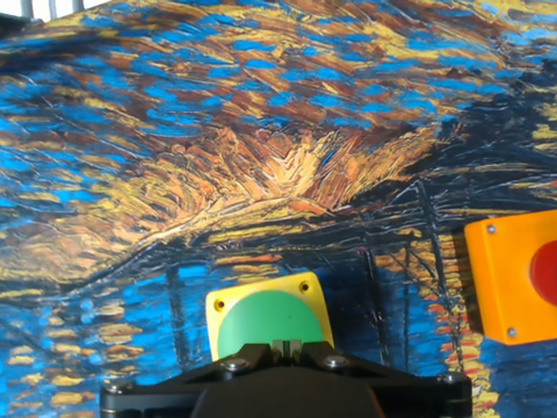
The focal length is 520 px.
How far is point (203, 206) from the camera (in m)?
0.392
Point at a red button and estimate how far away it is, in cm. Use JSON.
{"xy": [542, 276], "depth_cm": 30.3}
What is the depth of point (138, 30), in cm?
40.0
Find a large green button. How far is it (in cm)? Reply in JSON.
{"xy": [268, 316], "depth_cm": 29.6}
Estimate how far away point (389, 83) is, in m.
0.408
